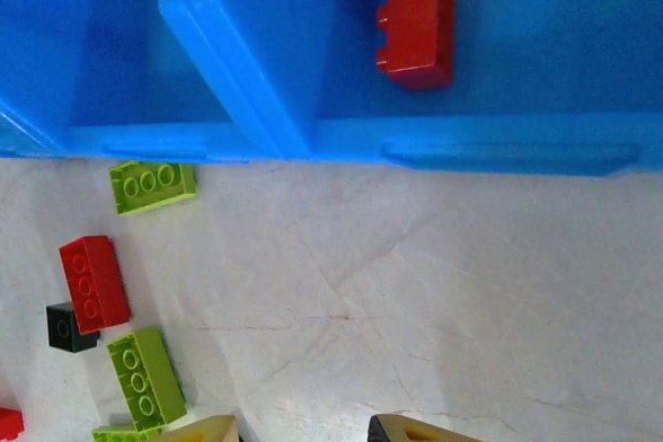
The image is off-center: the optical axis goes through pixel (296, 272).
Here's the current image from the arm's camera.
Please provide the camera-relative position of the black one-stud square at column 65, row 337 as an (x, y, z) triple in millimetres, using the convention x right, y down, z forward. -170, 48, 325
